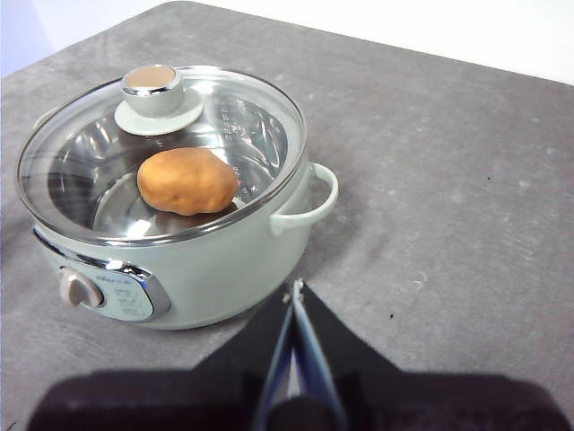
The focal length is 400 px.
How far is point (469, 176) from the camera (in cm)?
50.4
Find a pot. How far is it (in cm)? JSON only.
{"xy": [132, 262], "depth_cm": 28.3}
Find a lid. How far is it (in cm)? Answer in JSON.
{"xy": [78, 163], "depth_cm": 39.1}
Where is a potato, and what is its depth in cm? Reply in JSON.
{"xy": [186, 181], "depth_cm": 36.8}
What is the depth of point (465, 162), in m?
0.520
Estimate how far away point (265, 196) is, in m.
0.298
